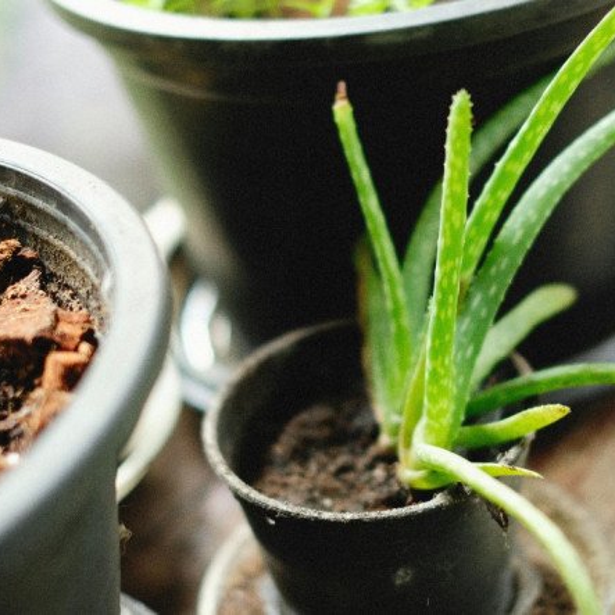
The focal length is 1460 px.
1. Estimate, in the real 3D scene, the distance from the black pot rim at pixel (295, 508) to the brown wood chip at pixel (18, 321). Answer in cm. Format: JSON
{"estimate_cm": 9}
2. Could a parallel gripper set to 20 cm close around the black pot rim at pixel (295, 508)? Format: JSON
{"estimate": true}
